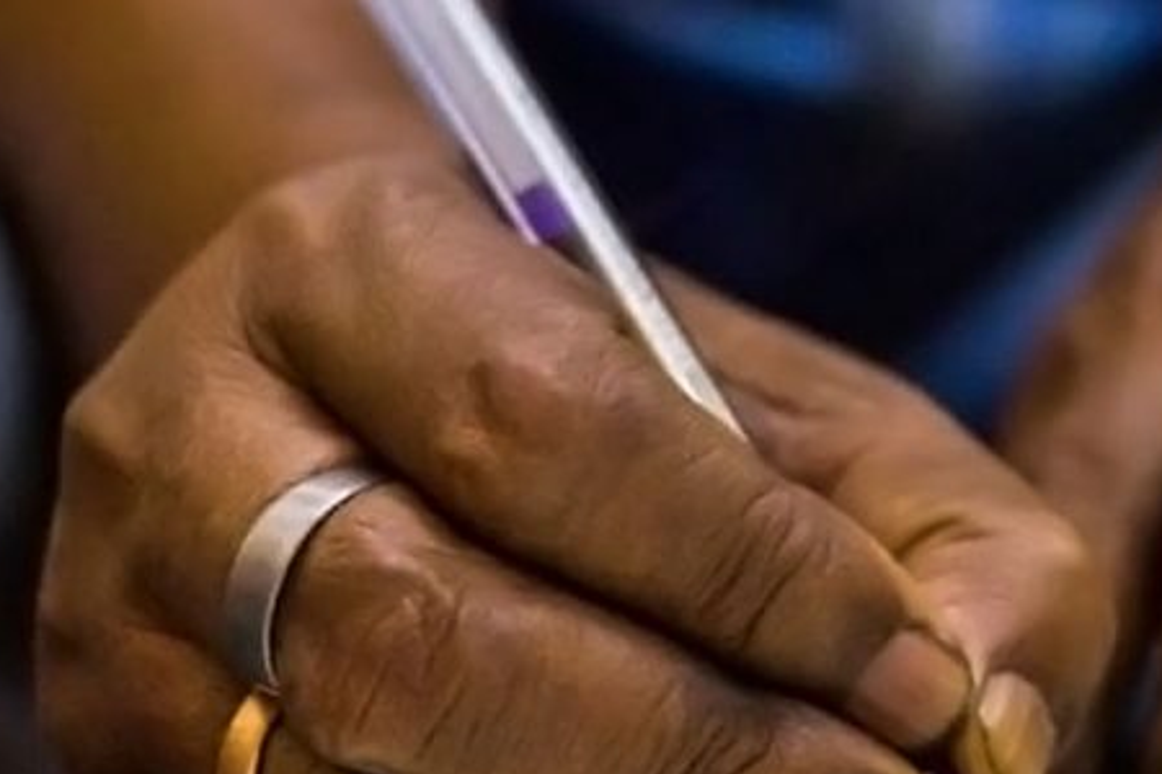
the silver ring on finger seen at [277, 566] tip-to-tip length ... 0.8 inches
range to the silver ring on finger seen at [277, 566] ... 18.9 inches
